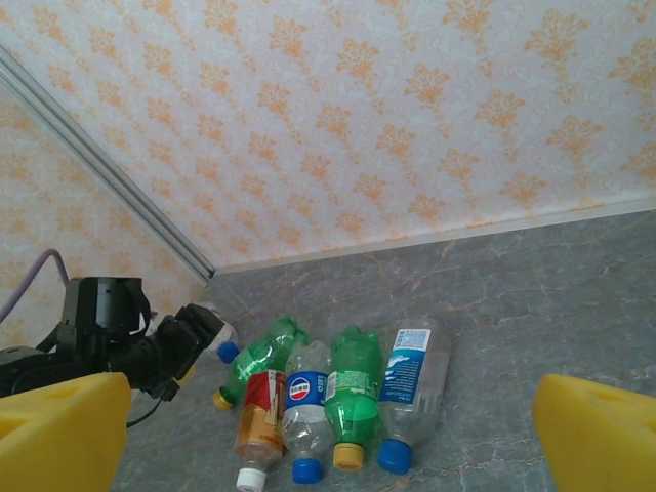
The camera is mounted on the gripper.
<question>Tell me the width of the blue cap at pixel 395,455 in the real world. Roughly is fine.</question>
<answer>3 centimeters.</answer>
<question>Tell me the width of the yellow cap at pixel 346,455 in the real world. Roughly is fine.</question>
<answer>3 centimeters.</answer>
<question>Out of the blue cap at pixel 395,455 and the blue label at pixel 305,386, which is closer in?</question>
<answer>The blue cap.</answer>
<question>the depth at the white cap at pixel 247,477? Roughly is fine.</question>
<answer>44 centimeters.</answer>
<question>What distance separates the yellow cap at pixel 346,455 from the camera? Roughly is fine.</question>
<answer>39 centimeters.</answer>
